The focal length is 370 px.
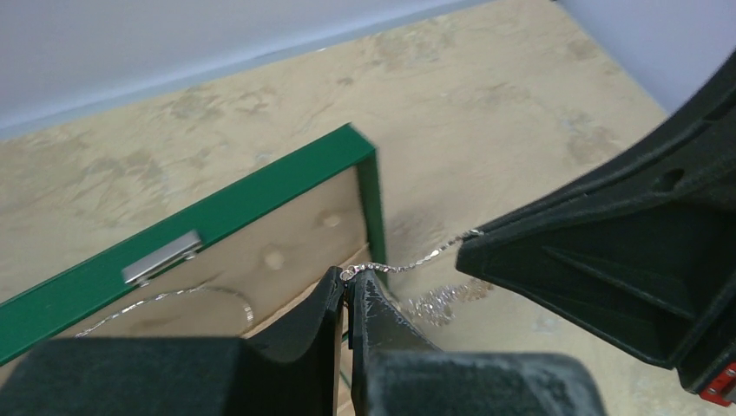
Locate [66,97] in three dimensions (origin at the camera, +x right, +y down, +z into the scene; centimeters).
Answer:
(-37.7, -14.0, 45.2)

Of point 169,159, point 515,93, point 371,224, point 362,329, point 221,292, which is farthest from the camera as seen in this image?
point 515,93

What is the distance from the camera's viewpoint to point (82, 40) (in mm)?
414

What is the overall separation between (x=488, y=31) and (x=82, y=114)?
576mm

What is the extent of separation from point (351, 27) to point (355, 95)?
140mm

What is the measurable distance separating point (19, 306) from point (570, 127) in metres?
0.569

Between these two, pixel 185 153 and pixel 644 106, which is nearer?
pixel 185 153

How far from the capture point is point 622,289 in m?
0.131

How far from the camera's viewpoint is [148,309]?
19.5 cm

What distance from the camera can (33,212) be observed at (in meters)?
0.394

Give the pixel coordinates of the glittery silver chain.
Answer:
[418, 263]

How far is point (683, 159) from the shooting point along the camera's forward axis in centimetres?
10.4

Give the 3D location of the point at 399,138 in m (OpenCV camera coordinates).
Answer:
(0.033, -0.093, 0.476)

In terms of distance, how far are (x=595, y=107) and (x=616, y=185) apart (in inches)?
19.43

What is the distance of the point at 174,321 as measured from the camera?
215 millimetres

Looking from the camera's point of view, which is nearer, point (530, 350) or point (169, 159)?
point (530, 350)

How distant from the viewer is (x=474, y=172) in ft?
1.520

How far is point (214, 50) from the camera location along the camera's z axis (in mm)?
498
